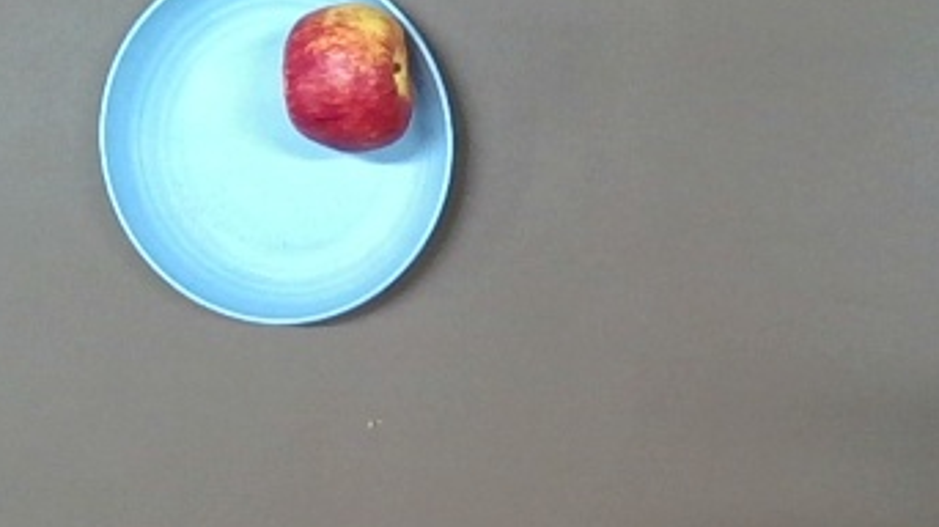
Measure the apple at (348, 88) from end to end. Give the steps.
True size ≈ 7.2 cm
Edge pixels: (348, 4), (348, 149)
Size in the image = 149 − 4 = 145 px
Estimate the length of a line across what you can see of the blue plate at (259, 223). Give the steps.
True size ≈ 19.8 cm
Edge pixels: (102, 139), (451, 139)
Size in the image = 451 − 102 = 349 px
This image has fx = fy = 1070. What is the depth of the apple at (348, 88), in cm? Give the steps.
Depth = focal length × true size ÷ size in the image = 1070 × 7.2 ÷ 145 = 53.1 cm
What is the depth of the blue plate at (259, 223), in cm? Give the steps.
Depth = focal length × true size ÷ size in the image = 1070 × 19.8 ÷ 349 = 60.7 cm
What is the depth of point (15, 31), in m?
0.609
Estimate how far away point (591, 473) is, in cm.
63.4
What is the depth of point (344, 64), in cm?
53.5
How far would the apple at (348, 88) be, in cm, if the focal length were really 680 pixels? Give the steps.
Depth = focal length × true size ÷ size in the image = 680 × 7.2 ÷ 145 = 33.8 cm
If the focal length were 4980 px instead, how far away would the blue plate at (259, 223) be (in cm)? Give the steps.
Depth = focal length × true size ÷ size in the image = 4980 × 19.8 ÷ 349 = 282.5 cm
